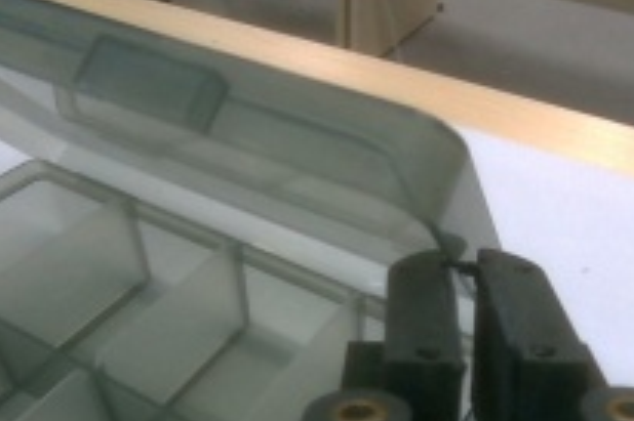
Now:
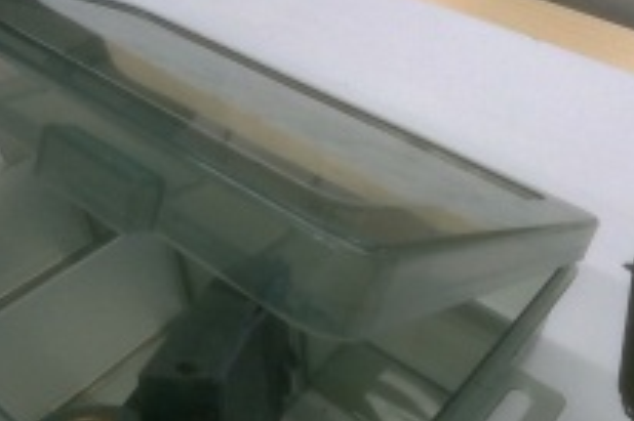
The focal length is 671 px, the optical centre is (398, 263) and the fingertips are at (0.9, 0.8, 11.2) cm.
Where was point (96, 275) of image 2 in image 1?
[44, 420]
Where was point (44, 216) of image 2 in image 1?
out of view
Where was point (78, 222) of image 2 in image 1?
out of view
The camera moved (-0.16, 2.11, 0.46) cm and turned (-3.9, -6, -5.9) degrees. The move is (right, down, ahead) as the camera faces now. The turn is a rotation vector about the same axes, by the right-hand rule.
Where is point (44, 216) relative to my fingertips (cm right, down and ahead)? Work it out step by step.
In image 1: out of view, so can't triangulate
Depth ~ 21.2 cm
Right of the camera = (x - centre x) * depth / focal length = (44 - 398) * 21.2 / 671 = -11.2 cm
Down from the camera = (y - centre y) * depth / focal length = (216 - 263) * 21.2 / 671 = -1.5 cm
From the fingertips = (right, down, depth) - fingertips = (-11.2, -1.5, 21.2) - (0.9, 0.8, 11.2) = (-12.1, -2.3, 10.0) cm
Is that point where the fingertips would close? no
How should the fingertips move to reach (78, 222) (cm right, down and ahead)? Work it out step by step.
In image 1: out of view, so can't triangulate
Depth ~ 22.3 cm
Right of the camera = (x - centre x) * depth / focal length = (78 - 398) * 22.3 / 671 = -10.6 cm
Down from the camera = (y - centre y) * depth / focal length = (222 - 263) * 22.3 / 671 = -1.4 cm
From the fingertips = (right, down, depth) - fingertips = (-10.6, -1.4, 22.3) - (0.9, 0.8, 11.2) = (-11.5, -2.2, 11.1) cm
Is that point where the fingertips would close? no
